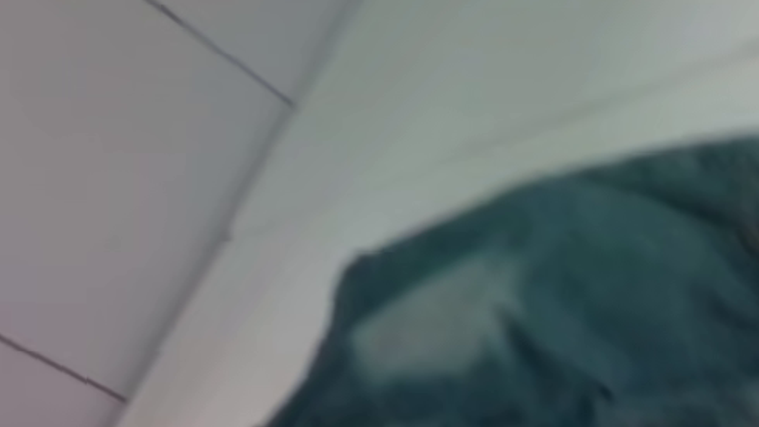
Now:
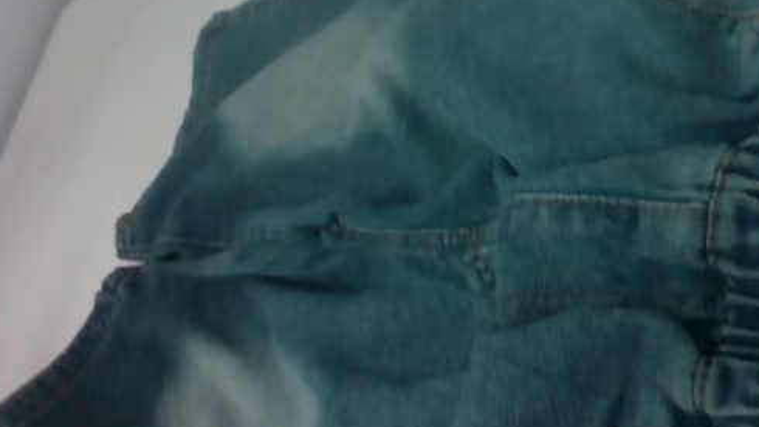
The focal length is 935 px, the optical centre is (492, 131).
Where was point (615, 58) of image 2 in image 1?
[705, 302]
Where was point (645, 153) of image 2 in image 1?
[727, 384]
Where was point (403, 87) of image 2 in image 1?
[518, 322]
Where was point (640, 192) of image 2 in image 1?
[721, 419]
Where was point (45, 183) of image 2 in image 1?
[179, 400]
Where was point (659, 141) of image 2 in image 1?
[740, 374]
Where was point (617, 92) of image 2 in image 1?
[705, 331]
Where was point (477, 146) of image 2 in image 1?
[581, 376]
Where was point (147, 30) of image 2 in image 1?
[293, 266]
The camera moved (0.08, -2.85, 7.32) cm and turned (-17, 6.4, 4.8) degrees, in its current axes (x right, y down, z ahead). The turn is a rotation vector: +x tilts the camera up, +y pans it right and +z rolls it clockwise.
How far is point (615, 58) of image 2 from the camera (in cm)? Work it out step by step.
Match in image 1: (705, 302)
Lens distortion: small
Corrected for the turn = (705, 302) rotated by (17, -6.4, -4.8) degrees = (597, 8)
Disparity in y = 8 - 58 = -50 px
Pixels from centre = 8 - 131 = -123 px
Depth = (focal length * move down - pixels from centre * move ahead) / disparity = (935 * (-2.85) - (-123) * 7.32) / (-50) = (-2664.75 - (-900.36)) / (-50) = -1764.39 / (-50) = 35.3 cm
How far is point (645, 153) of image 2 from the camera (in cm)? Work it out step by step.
Match in image 1: (727, 384)
Lens distortion: small
Corrected for the turn = (727, 384) rotated by (17, -6.4, -4.8) degrees = (620, 83)
Disparity in y = 83 - 153 = -70 px
Pixels from centre = 83 - 131 = -48 px
Depth = (focal length * move down - pixels from centre * move ahead) / disparity = (935 * (-2.85) - (-48) * 7.32) / (-70) = (-2664.75 - (-351.36)) / (-70) = -2313.39 / (-70) = 33.0 cm
